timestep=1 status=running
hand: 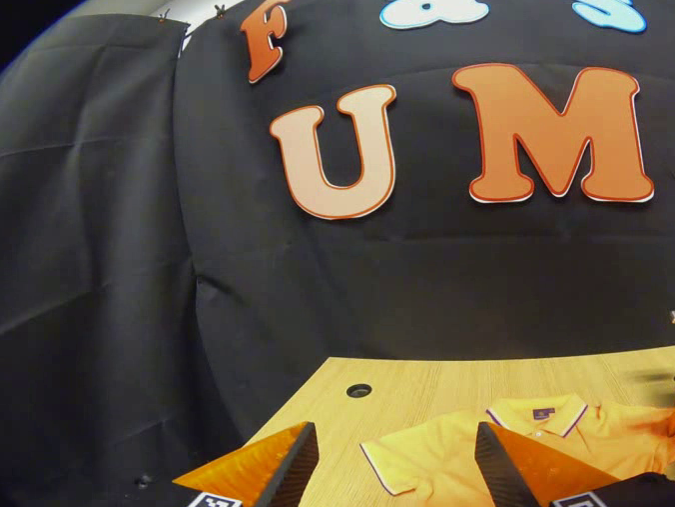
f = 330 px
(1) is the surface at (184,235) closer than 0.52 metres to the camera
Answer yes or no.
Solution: No.
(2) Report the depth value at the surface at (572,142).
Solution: Roughly 0.435 metres.
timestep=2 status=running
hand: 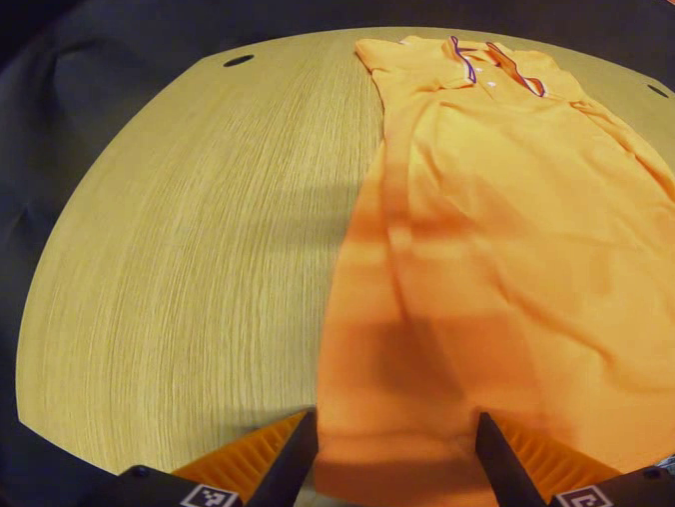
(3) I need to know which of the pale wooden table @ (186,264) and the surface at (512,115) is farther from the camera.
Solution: The surface at (512,115).
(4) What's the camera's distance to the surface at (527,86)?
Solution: Roughly 0.271 metres.
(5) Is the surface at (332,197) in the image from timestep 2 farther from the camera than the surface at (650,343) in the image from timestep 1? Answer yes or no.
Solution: No.
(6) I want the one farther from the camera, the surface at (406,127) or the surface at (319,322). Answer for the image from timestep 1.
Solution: The surface at (319,322).
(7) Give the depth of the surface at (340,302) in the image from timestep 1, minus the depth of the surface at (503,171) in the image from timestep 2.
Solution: 0.552 metres.
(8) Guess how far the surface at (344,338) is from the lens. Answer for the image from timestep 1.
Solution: Roughly 0.762 metres.
